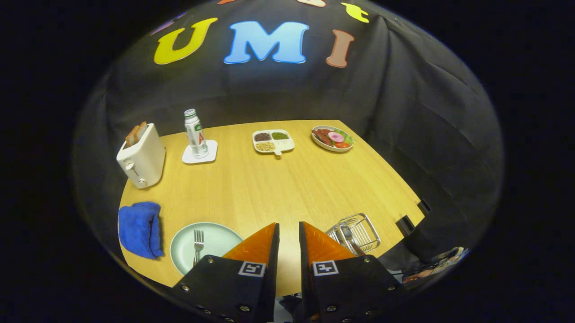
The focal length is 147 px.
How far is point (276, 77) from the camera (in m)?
0.53
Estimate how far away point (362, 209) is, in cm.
38.0
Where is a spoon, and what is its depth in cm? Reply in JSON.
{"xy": [350, 237], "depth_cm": 28.5}
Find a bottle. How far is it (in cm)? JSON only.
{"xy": [196, 133], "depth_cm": 37.9}
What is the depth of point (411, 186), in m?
0.68
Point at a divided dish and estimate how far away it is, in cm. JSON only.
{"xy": [273, 141], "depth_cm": 57.1}
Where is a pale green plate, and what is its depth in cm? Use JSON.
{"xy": [220, 234], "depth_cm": 26.5}
